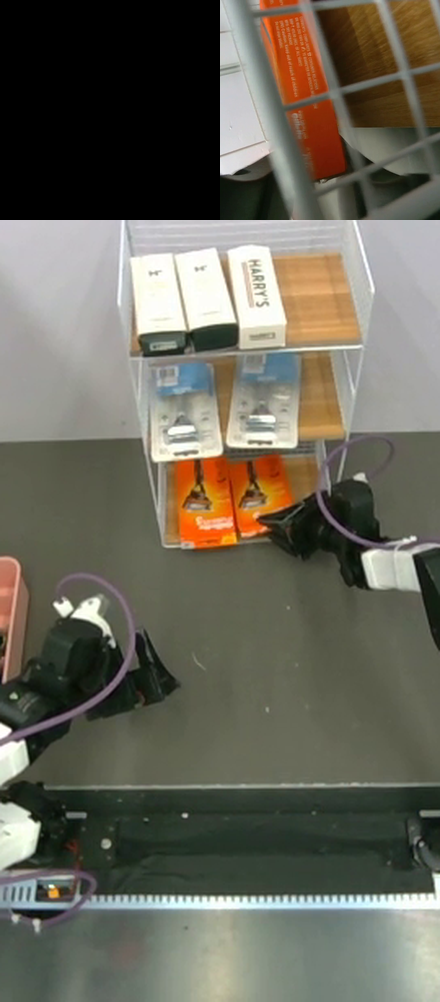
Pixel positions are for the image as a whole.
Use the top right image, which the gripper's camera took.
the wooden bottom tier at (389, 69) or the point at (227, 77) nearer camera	wooden bottom tier at (389, 69)
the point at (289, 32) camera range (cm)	9
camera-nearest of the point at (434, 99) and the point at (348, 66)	point at (434, 99)
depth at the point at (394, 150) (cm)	13
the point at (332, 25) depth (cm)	14
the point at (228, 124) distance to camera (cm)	67
